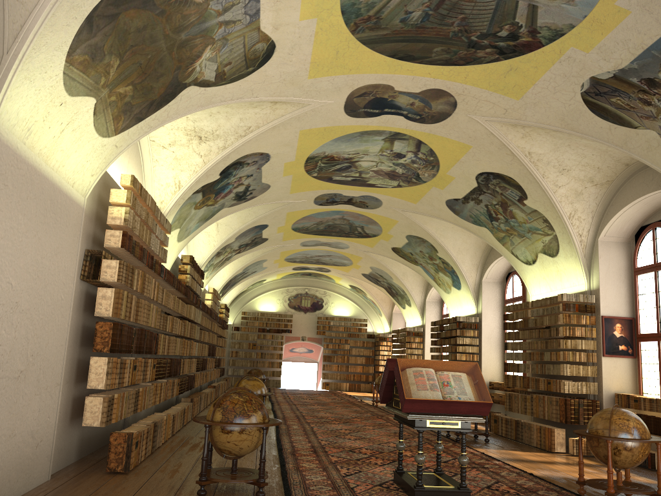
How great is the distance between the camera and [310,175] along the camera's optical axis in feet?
56.5

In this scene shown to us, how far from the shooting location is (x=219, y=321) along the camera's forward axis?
2945 centimetres

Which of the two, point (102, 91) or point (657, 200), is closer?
point (102, 91)

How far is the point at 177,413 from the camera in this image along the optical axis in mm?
13423

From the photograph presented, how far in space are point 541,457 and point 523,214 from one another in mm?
6384

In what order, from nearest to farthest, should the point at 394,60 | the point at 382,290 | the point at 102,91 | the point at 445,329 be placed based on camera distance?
the point at 102,91 → the point at 394,60 → the point at 445,329 → the point at 382,290

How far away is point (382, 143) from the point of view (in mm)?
14843

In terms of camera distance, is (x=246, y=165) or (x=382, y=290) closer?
(x=246, y=165)

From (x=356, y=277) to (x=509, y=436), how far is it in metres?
19.7

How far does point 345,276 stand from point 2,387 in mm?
29968

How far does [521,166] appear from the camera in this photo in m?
13.8

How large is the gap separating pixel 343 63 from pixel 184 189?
4.98 metres

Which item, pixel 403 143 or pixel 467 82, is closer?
pixel 467 82

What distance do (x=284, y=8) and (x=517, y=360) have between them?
12021mm

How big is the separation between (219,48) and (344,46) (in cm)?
238

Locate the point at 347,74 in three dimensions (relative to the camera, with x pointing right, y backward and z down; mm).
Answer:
(333, -11125, -3591)

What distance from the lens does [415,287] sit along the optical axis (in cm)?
2972

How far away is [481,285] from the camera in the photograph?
72.9ft

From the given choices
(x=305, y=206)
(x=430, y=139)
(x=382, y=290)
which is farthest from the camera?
(x=382, y=290)

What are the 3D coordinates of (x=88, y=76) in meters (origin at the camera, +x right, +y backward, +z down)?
(-3.04, -7.18, -2.30)

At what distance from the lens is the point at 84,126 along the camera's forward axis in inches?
309

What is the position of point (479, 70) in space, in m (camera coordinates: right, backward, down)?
(2.81, -10.82, -3.57)

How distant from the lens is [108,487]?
7914 millimetres
